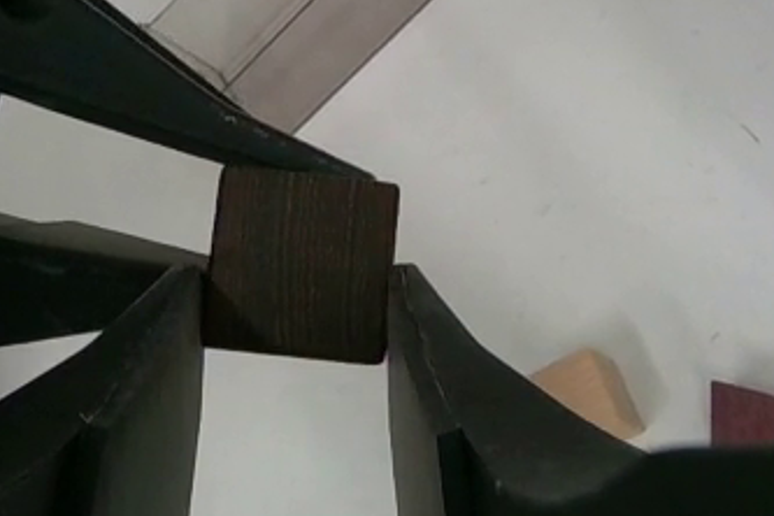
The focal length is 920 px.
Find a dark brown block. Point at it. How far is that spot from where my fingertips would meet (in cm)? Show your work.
Where the fingertips would meet: at (297, 286), depth ≈ 14.9 cm
Dark brown block: at (303, 242), depth ≈ 14.8 cm
Ahead = object depth − fingertip depth = 14.8 − 14.9 = -0.1 cm
Right of the fingertips ≈ 0.1 cm
Down from the fingertips ≈ -0.7 cm
Total distance = √(ahead² + right² + down²) = √((-0.1)² + 0.1² + (-0.7)²) = 0.7 cm
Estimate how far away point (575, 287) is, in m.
0.375
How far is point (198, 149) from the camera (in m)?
0.153
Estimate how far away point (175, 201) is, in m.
0.525
